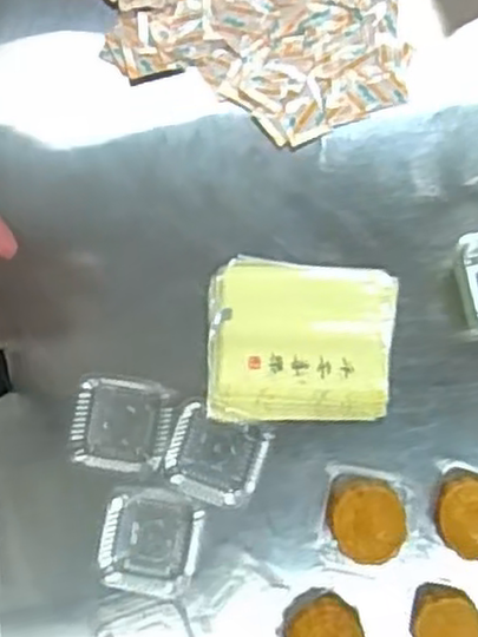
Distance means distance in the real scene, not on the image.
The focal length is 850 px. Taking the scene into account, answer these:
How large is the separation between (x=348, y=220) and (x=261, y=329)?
0.104m

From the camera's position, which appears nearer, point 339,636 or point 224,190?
point 339,636

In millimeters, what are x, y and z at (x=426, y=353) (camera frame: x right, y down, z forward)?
(132, 23, 607)

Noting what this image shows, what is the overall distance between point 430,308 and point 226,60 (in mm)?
241

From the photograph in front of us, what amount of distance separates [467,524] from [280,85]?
0.335 metres

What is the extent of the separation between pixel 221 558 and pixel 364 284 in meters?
0.211

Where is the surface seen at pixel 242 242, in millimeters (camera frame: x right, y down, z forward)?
(3, -57, 629)

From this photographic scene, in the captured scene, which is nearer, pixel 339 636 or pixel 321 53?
pixel 339 636

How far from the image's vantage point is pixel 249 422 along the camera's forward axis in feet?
2.010

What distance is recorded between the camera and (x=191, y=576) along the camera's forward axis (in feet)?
2.012

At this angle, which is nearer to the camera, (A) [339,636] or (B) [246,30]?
(A) [339,636]

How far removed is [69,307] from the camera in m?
0.782

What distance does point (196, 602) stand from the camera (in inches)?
24.12

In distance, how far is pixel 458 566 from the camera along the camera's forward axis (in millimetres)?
595

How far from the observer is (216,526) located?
615mm

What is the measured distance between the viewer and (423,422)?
0.602 metres

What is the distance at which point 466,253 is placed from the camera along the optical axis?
1.924ft

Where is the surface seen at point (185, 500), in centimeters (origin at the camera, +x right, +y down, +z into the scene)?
(-3.6, 12.2, 61.1)

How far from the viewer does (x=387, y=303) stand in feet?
1.979

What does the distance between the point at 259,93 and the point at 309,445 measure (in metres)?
0.261

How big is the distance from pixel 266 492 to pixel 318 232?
0.185 m
